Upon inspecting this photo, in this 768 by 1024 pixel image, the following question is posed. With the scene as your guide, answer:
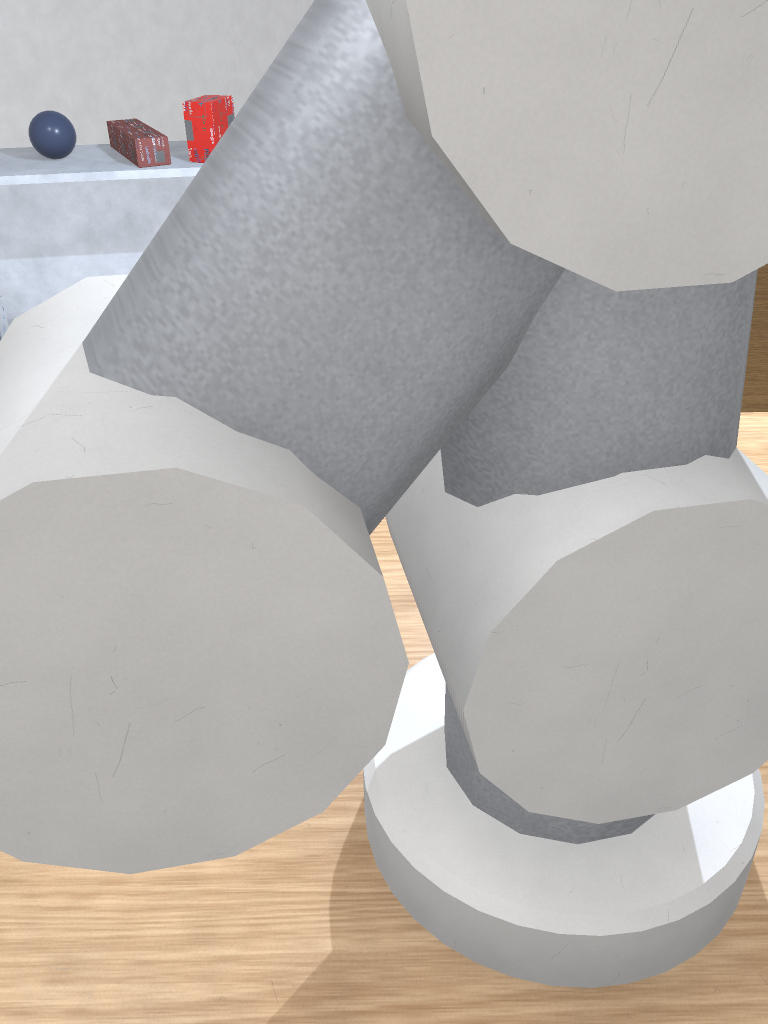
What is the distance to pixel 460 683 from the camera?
0.735ft

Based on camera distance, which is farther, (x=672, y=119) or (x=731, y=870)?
(x=731, y=870)

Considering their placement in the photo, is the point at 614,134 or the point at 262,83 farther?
the point at 262,83

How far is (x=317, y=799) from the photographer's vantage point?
207 mm

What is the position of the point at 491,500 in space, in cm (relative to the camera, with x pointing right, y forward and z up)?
(2.8, 23.3, 0.3)

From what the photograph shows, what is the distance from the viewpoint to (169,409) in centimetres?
17.6

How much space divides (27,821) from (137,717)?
37mm

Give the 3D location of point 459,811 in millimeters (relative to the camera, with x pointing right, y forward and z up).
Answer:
(25, 299, -99)

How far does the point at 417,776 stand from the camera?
1.024 ft

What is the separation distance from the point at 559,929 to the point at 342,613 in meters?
0.15

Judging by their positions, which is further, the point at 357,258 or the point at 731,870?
the point at 731,870

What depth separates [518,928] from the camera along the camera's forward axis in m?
0.27

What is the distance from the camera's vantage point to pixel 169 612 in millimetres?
172

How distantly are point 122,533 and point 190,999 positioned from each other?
0.19 metres

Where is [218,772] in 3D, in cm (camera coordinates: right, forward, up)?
(-3.6, 19.7, -5.7)

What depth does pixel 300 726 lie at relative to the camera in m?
0.19

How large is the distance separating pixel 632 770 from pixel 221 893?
0.509ft

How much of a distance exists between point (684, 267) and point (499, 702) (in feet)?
0.36

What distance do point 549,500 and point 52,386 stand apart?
0.380ft

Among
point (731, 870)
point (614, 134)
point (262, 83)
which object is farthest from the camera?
point (731, 870)

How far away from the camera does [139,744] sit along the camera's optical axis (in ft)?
0.62

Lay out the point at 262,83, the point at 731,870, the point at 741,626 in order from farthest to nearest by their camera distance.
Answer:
1. the point at 731,870
2. the point at 741,626
3. the point at 262,83

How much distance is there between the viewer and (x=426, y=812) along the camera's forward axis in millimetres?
299
